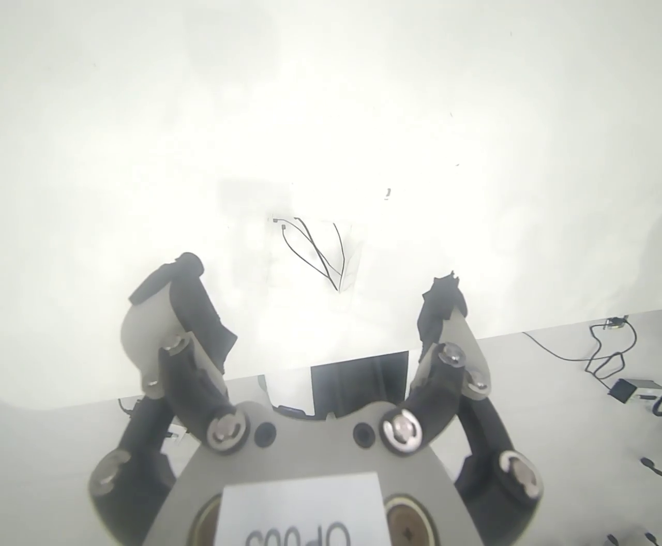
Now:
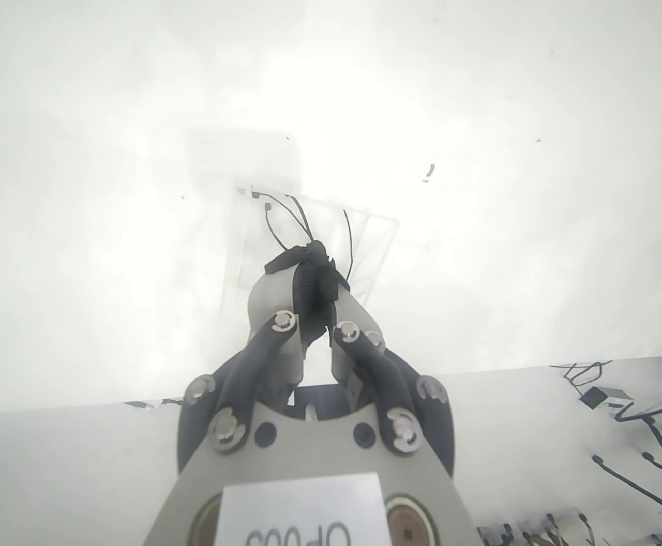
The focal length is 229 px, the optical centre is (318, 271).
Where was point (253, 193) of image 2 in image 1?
[274, 219]
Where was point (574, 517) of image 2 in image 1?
[641, 538]
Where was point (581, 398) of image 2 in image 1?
[610, 392]
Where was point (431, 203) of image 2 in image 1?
[393, 214]
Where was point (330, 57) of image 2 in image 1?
[314, 137]
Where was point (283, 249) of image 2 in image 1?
[298, 257]
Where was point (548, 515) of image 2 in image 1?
[609, 536]
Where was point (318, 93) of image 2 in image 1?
[309, 157]
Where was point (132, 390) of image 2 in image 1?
hidden
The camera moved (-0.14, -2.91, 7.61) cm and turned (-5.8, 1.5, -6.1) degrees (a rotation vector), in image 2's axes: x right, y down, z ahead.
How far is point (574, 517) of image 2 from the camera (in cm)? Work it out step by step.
In image 1: (641, 538)
Lens distortion: small
Without the rotation = (641, 538) rotated by (5.8, -1.5, 6.1) degrees = (567, 509)
Shift in y = 509 - 517 = -8 px, too small to triangulate
Depth by eye ~ 258.8 cm
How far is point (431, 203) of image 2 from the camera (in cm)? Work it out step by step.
In image 1: (393, 214)
Lens distortion: small
Without the rotation = (393, 214) rotated by (5.8, -1.5, 6.1) degrees = (395, 198)
Shift in x = 395 - 431 = -36 px
Pixels from centre = 395 - 318 = 77 px
Depth = (focal length * move right - pixels from centre * move ahead) / shift = (229 * (-0.14) - 77 * 7.61) / (-36) = (-32.06 - 585.97) / (-36) = -618.03 / (-36) = 17.2 cm
